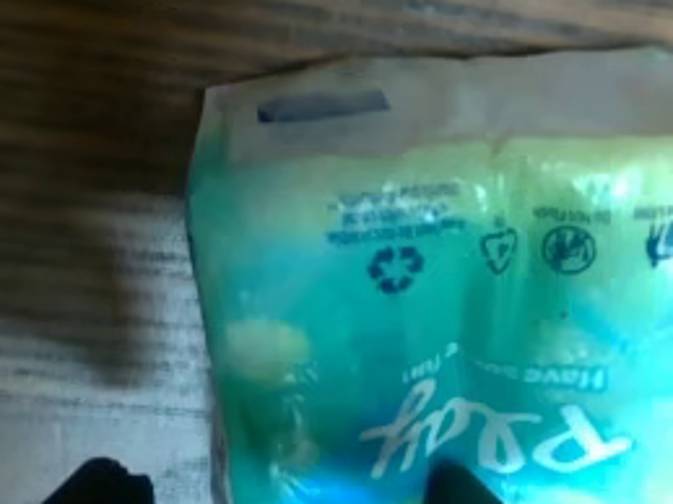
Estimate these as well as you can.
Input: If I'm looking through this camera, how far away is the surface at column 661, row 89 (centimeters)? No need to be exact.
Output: 9 centimeters
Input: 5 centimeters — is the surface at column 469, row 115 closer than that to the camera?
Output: No
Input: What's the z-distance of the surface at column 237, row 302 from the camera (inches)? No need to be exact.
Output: 3 inches
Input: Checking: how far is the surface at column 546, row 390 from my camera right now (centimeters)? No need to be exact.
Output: 9 centimeters
